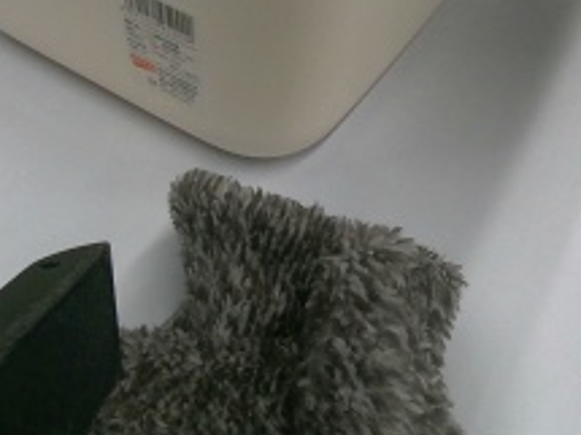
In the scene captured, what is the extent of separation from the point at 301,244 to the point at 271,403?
42 millimetres

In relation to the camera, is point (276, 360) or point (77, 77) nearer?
point (276, 360)

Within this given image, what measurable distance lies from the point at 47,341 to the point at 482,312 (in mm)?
152

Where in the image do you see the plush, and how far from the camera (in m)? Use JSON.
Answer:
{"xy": [317, 382], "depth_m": 0.103}

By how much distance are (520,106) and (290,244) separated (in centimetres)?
15.5

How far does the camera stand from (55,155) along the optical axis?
0.707 feet

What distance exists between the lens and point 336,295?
10.5 centimetres

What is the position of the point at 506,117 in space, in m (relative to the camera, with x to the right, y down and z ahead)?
(0.092, -0.042, 0.247)

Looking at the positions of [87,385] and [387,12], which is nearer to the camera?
[87,385]

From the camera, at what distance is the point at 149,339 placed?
13.0 cm

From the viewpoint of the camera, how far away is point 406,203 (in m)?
0.215

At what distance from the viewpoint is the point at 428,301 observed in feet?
0.476

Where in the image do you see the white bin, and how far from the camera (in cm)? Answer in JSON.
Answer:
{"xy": [249, 31], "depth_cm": 15.9}

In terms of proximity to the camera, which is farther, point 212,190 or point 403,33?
point 403,33

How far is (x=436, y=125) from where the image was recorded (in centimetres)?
24.1

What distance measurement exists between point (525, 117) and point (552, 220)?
0.054 metres

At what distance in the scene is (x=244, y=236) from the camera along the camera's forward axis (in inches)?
5.72

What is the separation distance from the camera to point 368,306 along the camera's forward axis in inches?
4.02

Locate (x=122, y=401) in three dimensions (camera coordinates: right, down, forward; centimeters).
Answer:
(-3.4, 3.7, 11.8)
